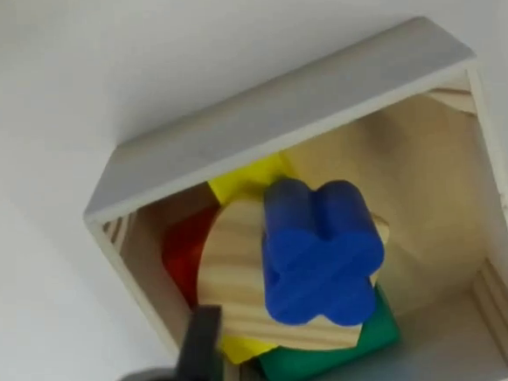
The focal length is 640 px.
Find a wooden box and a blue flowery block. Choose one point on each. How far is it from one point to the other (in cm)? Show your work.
Wooden box: pixel (277, 121), depth ≈ 21.2 cm
Blue flowery block: pixel (325, 273), depth ≈ 20.5 cm
Offset in the image plane ≈ 5.2 cm
Depth offset = 21.2 - 20.5 = 0.7 cm
Total distance = sqrt(offset in the image plane^2 + depth offset^2) = sqrt(5.2^2 + 0.7^2) = 5.2 cm
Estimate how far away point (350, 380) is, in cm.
28.5
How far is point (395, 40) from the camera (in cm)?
22.8
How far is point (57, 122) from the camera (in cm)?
25.4
